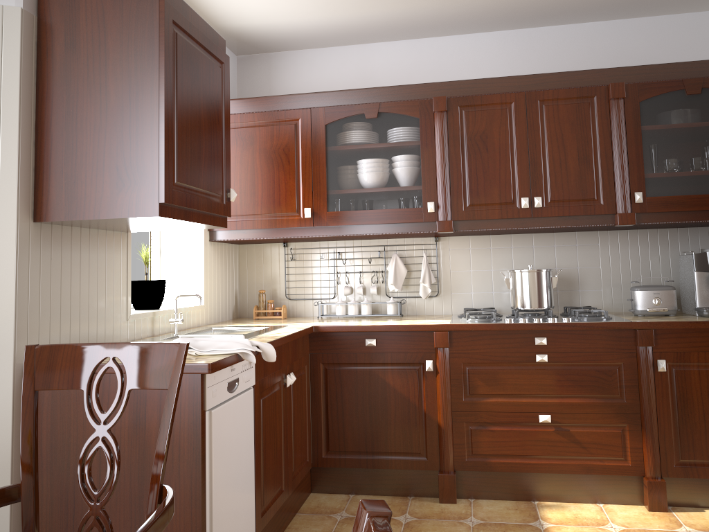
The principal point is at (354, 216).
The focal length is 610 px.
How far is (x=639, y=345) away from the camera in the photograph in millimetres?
2716

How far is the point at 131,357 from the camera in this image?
122cm

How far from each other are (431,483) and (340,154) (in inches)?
65.9

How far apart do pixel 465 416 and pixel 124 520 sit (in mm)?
1595

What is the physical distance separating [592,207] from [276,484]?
1902 millimetres

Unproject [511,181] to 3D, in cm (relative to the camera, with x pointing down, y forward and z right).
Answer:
(-18, 303, 78)

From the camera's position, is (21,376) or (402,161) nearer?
(21,376)

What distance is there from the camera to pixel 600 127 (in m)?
2.98

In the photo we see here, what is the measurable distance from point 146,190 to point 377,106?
156 centimetres

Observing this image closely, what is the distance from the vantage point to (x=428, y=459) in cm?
288

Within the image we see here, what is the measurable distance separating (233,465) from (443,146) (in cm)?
180

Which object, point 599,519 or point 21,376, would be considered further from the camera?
point 599,519

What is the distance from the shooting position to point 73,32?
6.57 ft

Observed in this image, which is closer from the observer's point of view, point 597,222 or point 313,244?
point 597,222

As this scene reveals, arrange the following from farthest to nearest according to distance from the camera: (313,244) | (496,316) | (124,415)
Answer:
(313,244) → (496,316) → (124,415)

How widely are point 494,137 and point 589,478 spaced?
1.65 m

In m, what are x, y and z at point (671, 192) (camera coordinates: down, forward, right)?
(-0.12, 2.90, 1.50)

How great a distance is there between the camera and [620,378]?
2762 millimetres

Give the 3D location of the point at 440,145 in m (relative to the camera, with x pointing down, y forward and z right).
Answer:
(-0.36, 3.08, 0.43)

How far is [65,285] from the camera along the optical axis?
2.12 meters

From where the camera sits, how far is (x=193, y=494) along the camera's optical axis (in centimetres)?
178

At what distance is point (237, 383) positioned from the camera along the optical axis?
6.81 ft

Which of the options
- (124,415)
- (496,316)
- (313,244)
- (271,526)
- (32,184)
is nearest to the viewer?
(124,415)
